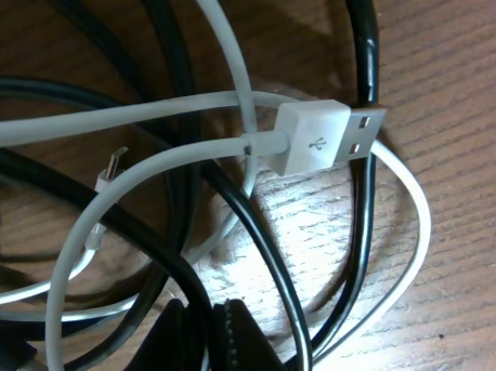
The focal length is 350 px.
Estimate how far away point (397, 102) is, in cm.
8.8
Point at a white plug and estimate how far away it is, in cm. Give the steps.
Location: (330, 130)
Edge pixels: (322, 101), (327, 167)
Span in pixels = √((327 - 322)² + (167 - 101)²) = 66 px
Actual span ≈ 1.4 cm
Depth = focal length × actual span / span in pixels = 350 × 1.4 / 66 = 7.4 cm
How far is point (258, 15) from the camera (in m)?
0.080
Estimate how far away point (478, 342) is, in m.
0.125
